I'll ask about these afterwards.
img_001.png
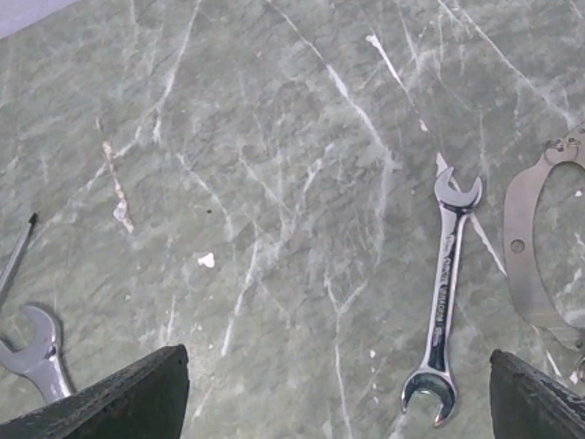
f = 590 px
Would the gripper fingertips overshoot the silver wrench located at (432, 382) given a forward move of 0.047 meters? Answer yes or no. no
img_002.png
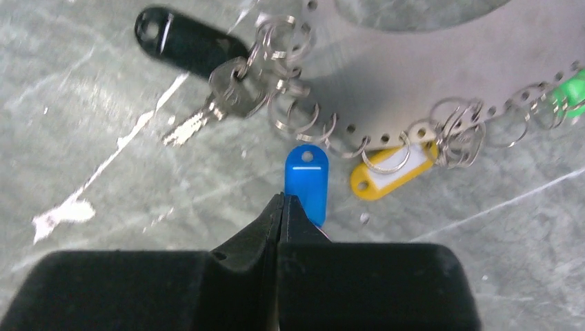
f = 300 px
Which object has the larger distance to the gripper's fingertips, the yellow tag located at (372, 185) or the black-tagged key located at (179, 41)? the black-tagged key
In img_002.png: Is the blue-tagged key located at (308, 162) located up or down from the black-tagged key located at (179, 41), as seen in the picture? down
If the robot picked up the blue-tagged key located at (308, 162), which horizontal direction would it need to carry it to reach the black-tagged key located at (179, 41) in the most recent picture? left
